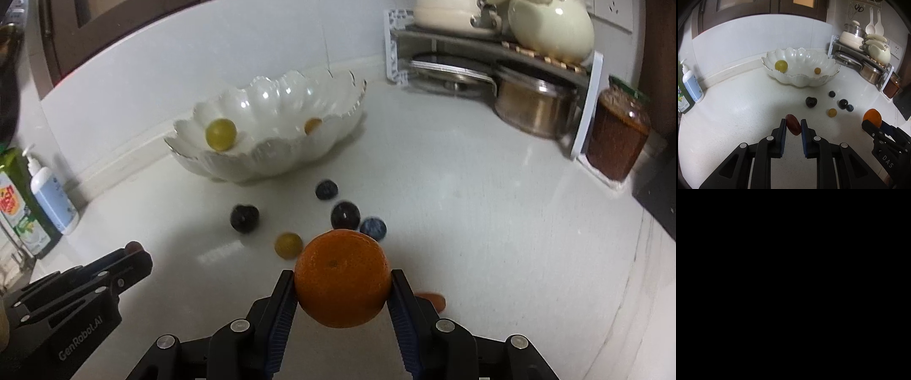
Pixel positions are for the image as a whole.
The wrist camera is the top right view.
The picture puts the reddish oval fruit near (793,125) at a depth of 12 cm.
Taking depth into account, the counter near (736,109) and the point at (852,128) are 31 cm apart.
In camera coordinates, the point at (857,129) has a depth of 18 cm.
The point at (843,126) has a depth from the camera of 19 cm.
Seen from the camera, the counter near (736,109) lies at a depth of 21 cm.
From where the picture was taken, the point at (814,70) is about 33 cm away.
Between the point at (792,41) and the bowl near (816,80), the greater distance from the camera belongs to the point at (792,41).
